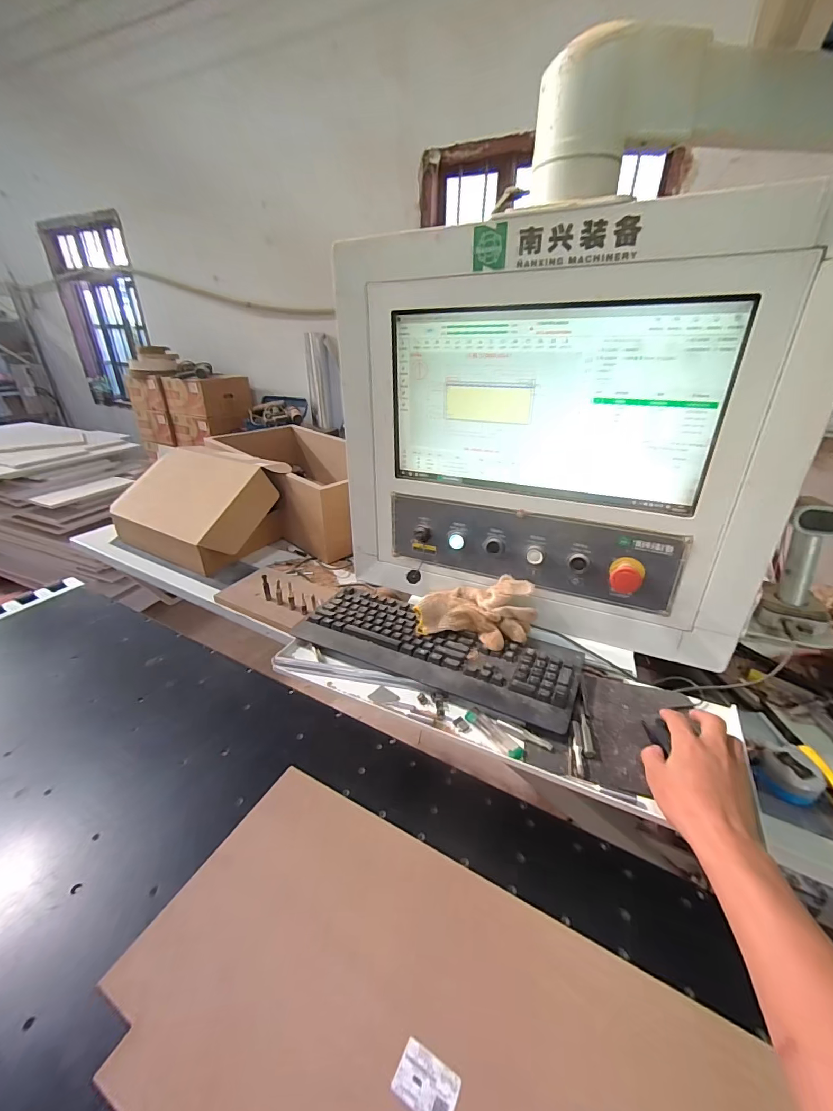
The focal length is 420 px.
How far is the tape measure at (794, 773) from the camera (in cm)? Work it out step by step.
Edges: (752, 754), (824, 794)
True span ≈ 11.4 cm
Apparent span = √((824 − 752)² + (794 − 754)²) = 82 px
Distance = focal length × true span / apparent span = 420 × 11.4 / 82 = 58.4 cm
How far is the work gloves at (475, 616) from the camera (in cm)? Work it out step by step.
Edges: (417, 633), (532, 606)
True span ≈ 19.3 cm
Apparent span = √((532 − 417)² + (633 − 606)²) = 118 px
Distance = focal length × true span / apparent span = 420 × 19.3 / 118 = 68.7 cm
